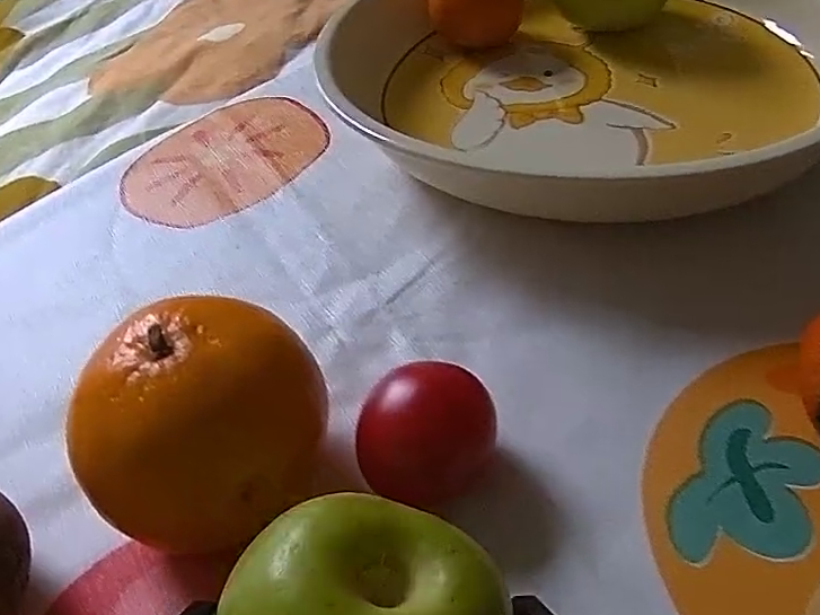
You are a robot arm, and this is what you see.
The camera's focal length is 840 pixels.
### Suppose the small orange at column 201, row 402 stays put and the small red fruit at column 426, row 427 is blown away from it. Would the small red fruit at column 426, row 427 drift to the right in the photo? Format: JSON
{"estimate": "yes"}

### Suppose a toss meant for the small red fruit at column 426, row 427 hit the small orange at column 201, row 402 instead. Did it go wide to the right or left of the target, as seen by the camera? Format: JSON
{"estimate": "left"}

